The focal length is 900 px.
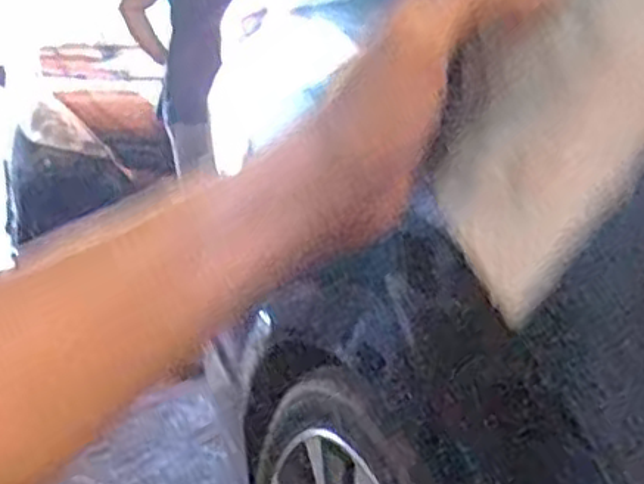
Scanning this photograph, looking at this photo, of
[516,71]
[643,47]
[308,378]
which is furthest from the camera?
[308,378]

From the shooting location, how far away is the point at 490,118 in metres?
0.36

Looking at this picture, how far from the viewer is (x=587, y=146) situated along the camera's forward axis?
32.8cm

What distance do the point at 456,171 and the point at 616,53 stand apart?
73 millimetres

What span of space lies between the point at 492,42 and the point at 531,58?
0.059 ft

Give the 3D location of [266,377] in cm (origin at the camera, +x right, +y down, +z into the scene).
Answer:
(-7.0, 16.8, 112.5)

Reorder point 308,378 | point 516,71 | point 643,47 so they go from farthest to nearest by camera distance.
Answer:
1. point 308,378
2. point 516,71
3. point 643,47

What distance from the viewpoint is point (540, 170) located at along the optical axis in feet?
1.11

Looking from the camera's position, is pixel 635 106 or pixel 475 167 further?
pixel 475 167

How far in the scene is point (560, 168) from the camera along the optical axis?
333 mm

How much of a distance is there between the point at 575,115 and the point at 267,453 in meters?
0.81

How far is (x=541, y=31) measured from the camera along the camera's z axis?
0.35 m

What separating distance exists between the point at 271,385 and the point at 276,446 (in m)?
0.08

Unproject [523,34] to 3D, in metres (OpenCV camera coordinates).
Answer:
(0.075, -0.078, 0.353)

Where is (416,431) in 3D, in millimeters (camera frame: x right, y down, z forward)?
(88, 181, 884)

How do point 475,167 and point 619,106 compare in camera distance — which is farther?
point 475,167

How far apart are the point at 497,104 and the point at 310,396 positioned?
0.67m

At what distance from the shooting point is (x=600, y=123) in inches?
12.81

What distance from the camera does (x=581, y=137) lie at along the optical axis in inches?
12.97

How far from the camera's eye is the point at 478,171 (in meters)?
0.36

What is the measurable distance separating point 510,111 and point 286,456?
2.460 feet

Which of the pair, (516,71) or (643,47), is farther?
(516,71)

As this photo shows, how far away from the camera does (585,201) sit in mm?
324
